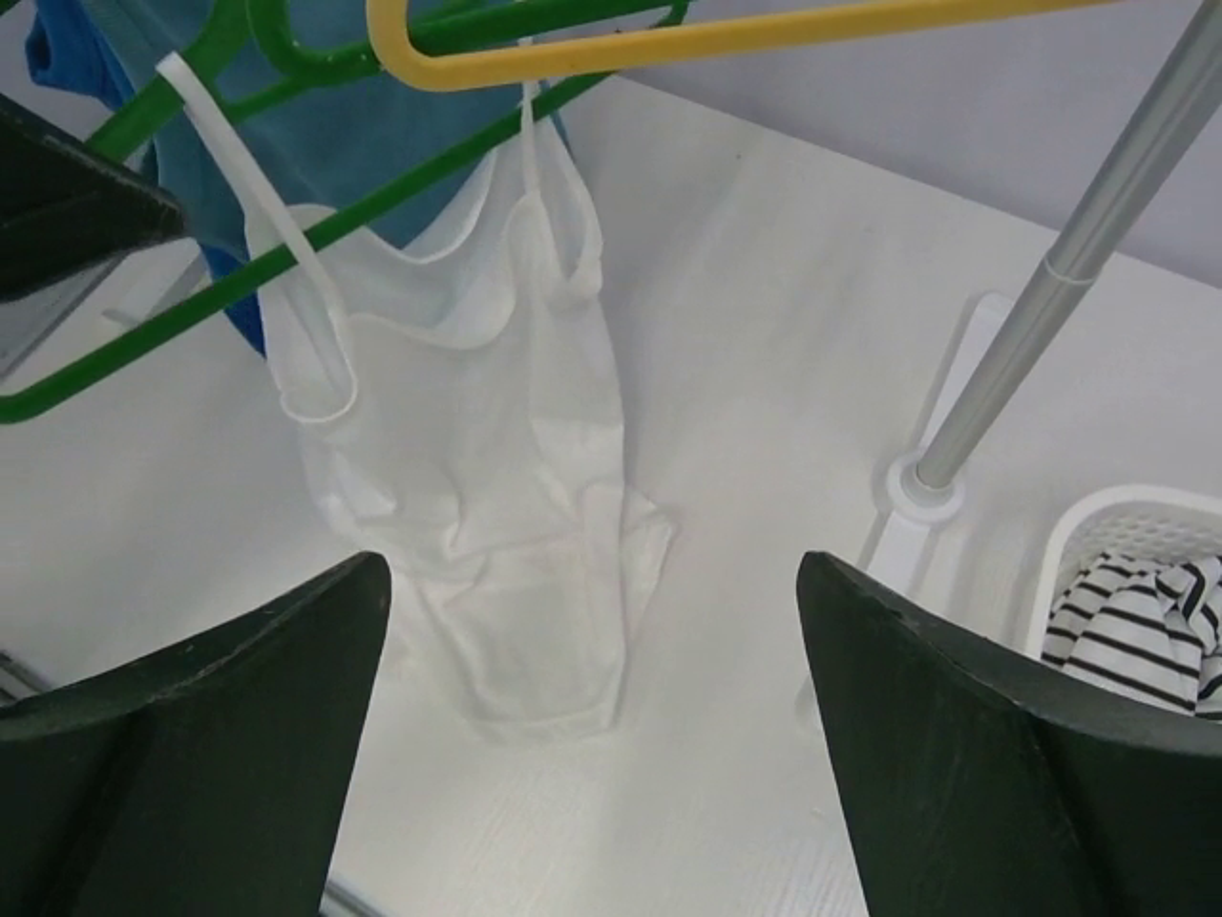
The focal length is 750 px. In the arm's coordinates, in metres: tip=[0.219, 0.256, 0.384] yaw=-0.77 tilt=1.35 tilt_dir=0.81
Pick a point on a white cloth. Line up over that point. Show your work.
White cloth: at (482, 457)
Going straight down, the gripper lands at: (618, 761)
Offset right in the image ≈ -0.094 m
Offset up in the image ≈ 0.199 m
Image right, in the arm's axes = (cos(yaw), sin(yaw)) = (cos(-0.77), sin(-0.77)) = (0.718, -0.696)
Image up, in the arm's axes = (-sin(yaw), cos(yaw)) = (0.696, 0.718)
Move = offset right × image right + offset up × image up = -0.094 × (0.718, -0.696) + 0.199 × (0.696, 0.718) = (0.071, 0.208) m
Target = tip + move = (0.219, 0.256) + (0.071, 0.208) = (0.290, 0.464) m
Length of the move = √(0.071² + 0.208²) = 0.220 m
Lined up before the move (within 0.02 m)? 0.220 ≥ 0.02, so no
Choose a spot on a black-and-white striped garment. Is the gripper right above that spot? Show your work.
Black-and-white striped garment: at (1135, 629)
Going straight down, the gripper lands at: (618, 761)
Offset right in the image ≈ 0.311 m
Offset up in the image ≈ 0.065 m
Image right, in the arm's axes = (cos(yaw), sin(yaw)) = (cos(-0.77), sin(-0.77)) = (0.718, -0.696)
Image up, in the arm's axes = (-sin(yaw), cos(yaw)) = (0.696, 0.718)
Move = offset right × image right + offset up × image up = 0.311 × (0.718, -0.696) + 0.065 × (0.696, 0.718) = (0.269, -0.170) m
Target = tip + move = (0.219, 0.256) + (0.269, -0.170) = (0.488, 0.086) m
Length of the move = √(0.269² + (-0.170)²) = 0.318 m
Lined up (within 0.02 m)? 0.318 ≥ 0.02, so no
